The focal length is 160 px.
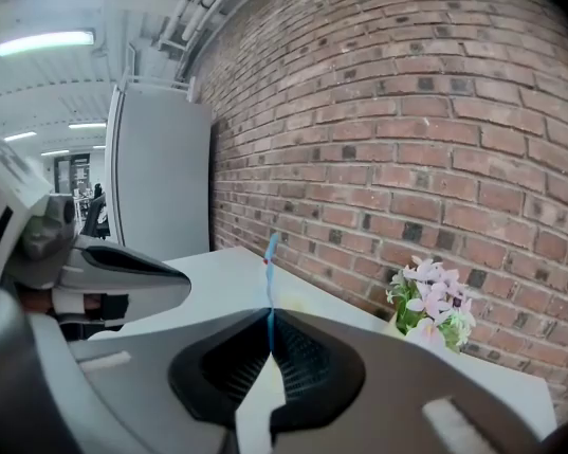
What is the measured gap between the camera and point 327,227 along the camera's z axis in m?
0.46

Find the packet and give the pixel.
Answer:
(271, 265)

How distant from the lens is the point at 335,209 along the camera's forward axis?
431 mm

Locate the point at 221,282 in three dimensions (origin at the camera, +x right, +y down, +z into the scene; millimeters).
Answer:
(-189, 168, 448)

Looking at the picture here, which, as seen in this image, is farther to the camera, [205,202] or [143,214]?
[205,202]

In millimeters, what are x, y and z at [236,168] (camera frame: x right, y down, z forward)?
(-231, -288, 742)

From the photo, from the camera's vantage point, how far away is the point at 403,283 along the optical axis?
26.6 centimetres

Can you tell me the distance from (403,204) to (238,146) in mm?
714

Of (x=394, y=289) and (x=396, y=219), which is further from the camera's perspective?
(x=396, y=219)

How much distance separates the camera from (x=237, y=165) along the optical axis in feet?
2.41

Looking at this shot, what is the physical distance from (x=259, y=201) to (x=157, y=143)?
591 millimetres

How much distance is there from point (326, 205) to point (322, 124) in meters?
0.24

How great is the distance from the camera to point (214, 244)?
1.04 meters

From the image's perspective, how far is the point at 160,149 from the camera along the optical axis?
608mm

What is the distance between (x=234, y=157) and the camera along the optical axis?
2.455 feet

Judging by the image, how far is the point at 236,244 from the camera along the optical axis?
824mm

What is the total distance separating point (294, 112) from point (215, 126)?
0.66 metres

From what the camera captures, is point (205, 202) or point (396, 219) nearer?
point (396, 219)
